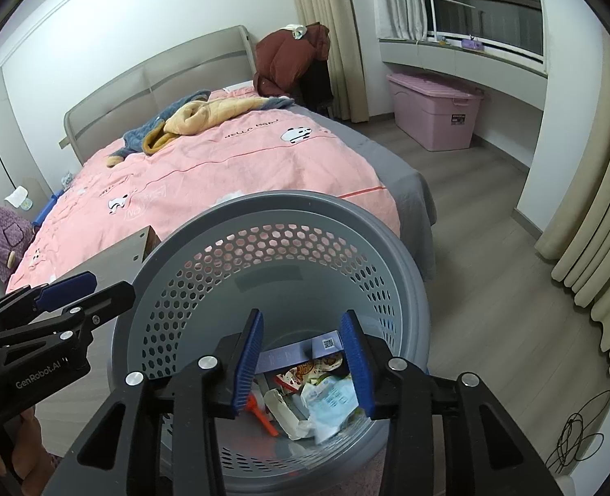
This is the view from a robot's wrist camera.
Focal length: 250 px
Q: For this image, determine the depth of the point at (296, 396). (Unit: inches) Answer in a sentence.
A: Seen from the camera, the point at (296, 396) lies at a depth of 12.3 inches.
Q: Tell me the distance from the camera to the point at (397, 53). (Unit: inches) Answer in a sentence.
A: Along the camera's viewing axis, the point at (397, 53) is 53.7 inches out.
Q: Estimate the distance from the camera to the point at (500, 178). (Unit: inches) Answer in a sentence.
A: The camera is separated from the point at (500, 178) by 46.6 inches.
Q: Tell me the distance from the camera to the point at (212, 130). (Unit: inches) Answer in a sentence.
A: Relative to the camera, the point at (212, 130) sits at a depth of 34.3 inches.
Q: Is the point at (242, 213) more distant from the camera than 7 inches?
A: Yes.
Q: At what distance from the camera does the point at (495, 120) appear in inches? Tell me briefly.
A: The point at (495, 120) sits 48.5 inches from the camera.
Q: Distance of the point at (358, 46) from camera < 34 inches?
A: No.
